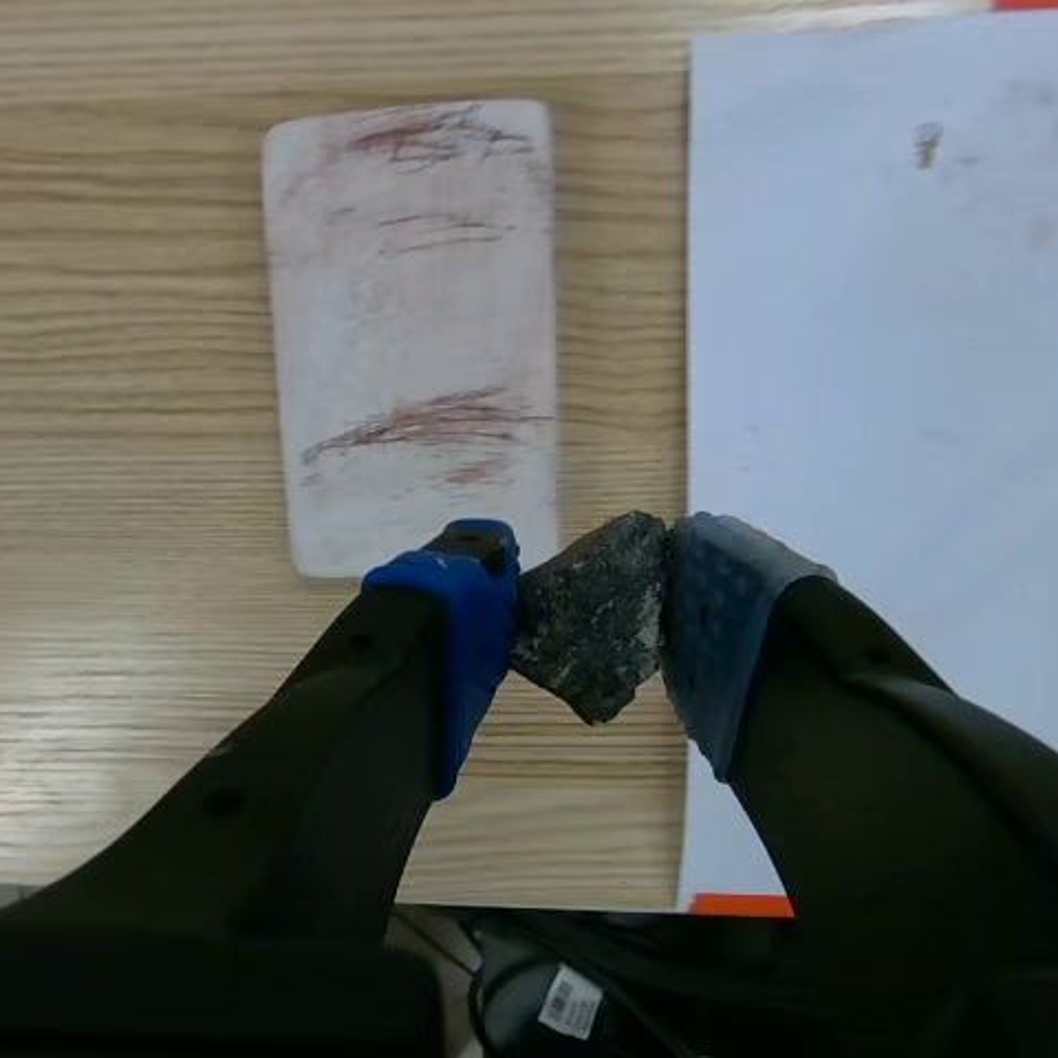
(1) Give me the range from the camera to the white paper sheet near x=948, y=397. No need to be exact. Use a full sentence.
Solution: From where the picture was taken, the white paper sheet near x=948, y=397 is about 19 cm away.
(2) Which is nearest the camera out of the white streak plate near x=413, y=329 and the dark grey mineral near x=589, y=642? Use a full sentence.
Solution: Between the white streak plate near x=413, y=329 and the dark grey mineral near x=589, y=642, the lens is nearest to the dark grey mineral.
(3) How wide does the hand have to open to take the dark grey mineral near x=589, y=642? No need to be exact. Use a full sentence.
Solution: A gripper closing on the dark grey mineral near x=589, y=642 needs an opening of about 2 cm.
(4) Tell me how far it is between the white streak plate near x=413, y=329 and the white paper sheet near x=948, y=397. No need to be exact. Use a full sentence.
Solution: The Euclidean distance from the white streak plate near x=413, y=329 to the white paper sheet near x=948, y=397 measures 12 cm.
